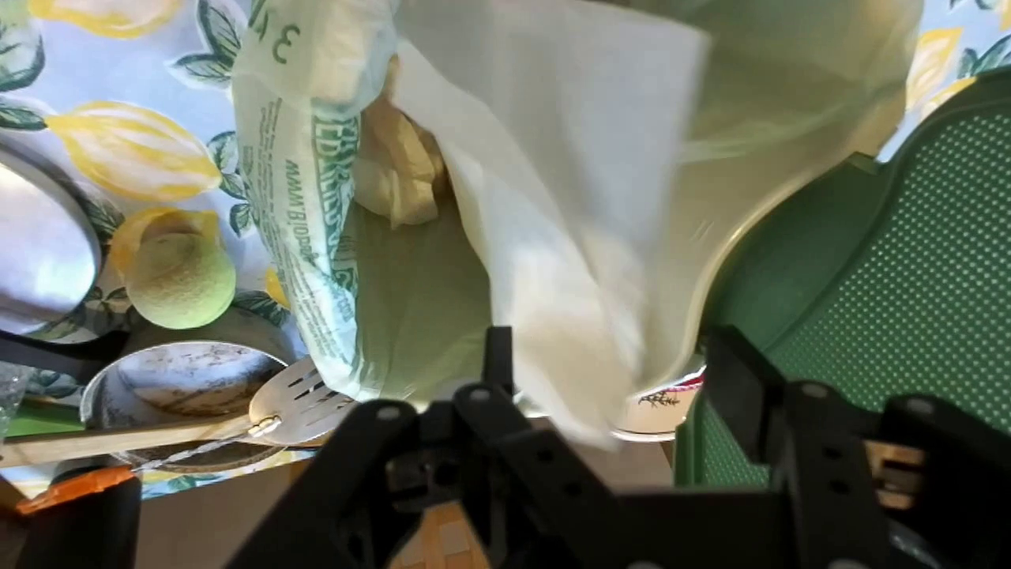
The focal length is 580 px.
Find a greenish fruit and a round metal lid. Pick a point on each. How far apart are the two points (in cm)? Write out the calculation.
Greenish fruit: pixel (180, 277), depth ≈ 38.6 cm
Round metal lid: pixel (50, 258), depth ≈ 38.5 cm
Difference across the image ≈ 8.6 cm
Depth difference = 38.6 − 38.5 = 0.1 cm
Straight-line distance = √(difference across the image² + depth difference²) = √(8.6² + 0.1²) = 8.6 cm
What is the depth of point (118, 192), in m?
0.392
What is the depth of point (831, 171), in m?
0.239
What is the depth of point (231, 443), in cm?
52.1
